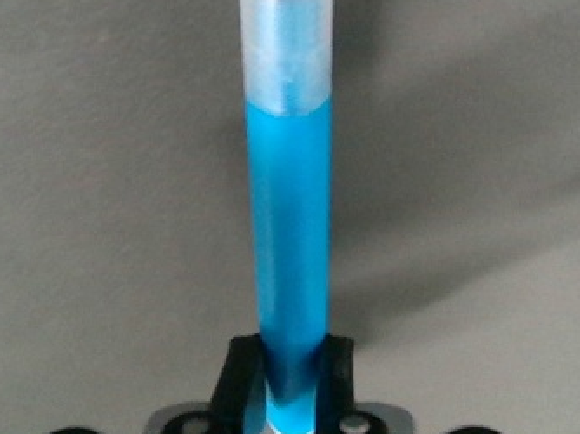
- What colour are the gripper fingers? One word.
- Black
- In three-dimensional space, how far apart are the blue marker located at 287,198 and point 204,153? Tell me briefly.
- Between the blue marker located at 287,198 and point 204,153, the distance is 3.1 cm.
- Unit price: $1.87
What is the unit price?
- The unit price is $1.87.
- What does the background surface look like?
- It is plain with a faint, fine grain and soft shadows across it.
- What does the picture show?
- A blue, marker-like object with a paler, translucent upper part is held upright between black gripper fingers in front of a grey surface.
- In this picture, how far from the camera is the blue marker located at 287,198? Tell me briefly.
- The blue marker located at 287,198 sits 12.4 cm from the camera.
